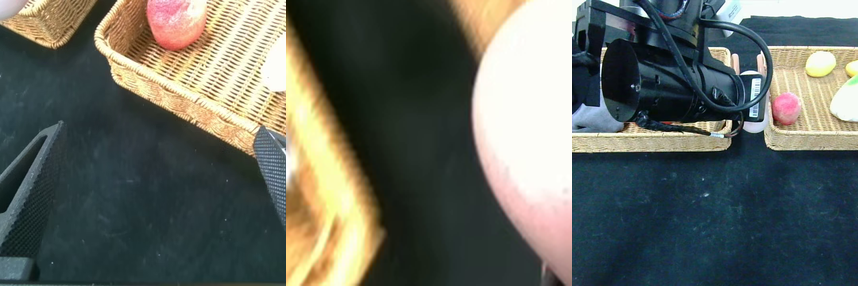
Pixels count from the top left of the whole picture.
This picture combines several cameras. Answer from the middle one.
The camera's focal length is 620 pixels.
Between pixel (300, 279) and pixel (309, 127), the one closer to the camera is pixel (309, 127).
From the look of it, pixel (375, 262) is 247 mm from the camera.
From the look of it, pixel (367, 281) is 245 mm from the camera.
